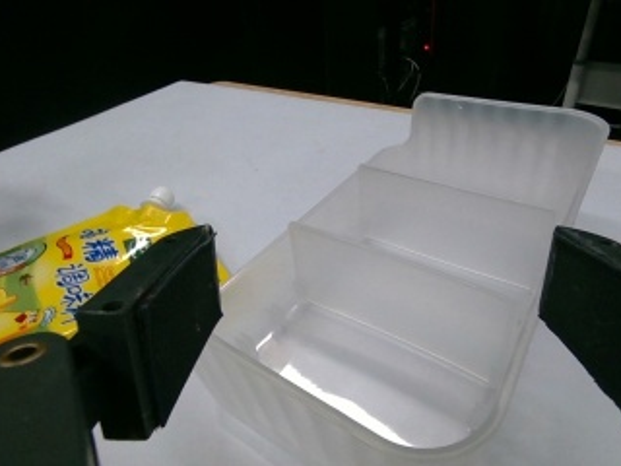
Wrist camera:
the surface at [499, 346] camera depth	19.1 centimetres
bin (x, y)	[418, 292]
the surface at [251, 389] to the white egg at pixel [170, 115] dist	not found
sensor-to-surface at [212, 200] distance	39.3 centimetres
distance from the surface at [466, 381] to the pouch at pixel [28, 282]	29.2 centimetres
